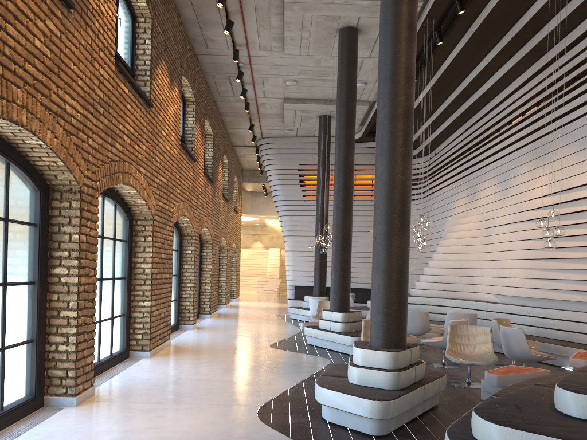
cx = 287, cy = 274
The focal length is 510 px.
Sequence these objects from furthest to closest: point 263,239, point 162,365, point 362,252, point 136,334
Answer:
point 263,239 > point 362,252 > point 136,334 > point 162,365

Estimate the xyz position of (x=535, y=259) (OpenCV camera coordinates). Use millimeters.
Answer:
(4549, -272, 9268)

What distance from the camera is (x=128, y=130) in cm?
662

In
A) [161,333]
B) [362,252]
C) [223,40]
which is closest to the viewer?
[161,333]

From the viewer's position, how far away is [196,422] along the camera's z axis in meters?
4.74

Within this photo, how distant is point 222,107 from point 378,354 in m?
11.8

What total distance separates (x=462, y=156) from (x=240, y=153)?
32.9ft

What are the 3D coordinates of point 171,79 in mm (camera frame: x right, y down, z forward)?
(-2044, -3418, 8866)

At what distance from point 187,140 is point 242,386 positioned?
6952 mm

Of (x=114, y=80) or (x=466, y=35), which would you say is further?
(x=466, y=35)

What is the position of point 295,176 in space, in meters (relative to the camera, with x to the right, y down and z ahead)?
(0.28, -3.48, 17.93)

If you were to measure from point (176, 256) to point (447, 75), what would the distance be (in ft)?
23.5

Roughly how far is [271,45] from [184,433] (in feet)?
28.7

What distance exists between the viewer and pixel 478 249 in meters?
11.4

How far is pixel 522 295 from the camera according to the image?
379 inches

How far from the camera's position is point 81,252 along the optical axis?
5.16 metres

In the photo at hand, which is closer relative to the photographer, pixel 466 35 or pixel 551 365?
pixel 551 365

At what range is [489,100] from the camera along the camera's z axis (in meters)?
11.4

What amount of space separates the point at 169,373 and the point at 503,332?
4690mm

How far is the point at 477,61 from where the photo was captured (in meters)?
10.1

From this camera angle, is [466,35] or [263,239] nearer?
[466,35]

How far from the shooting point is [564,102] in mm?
8232

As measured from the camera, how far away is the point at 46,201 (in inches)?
199
